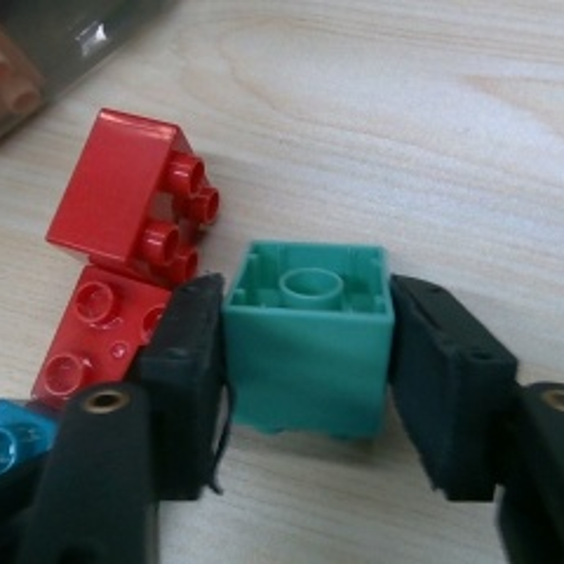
Query: Looking at the teal toy brick at 306,309, how wide is it, in cm?
Result: 2.8 cm.
Query: Tell me how far into the scene the teal toy brick at 306,309 sits, measured from the camera. In cm, please.
Result: 9.1 cm.
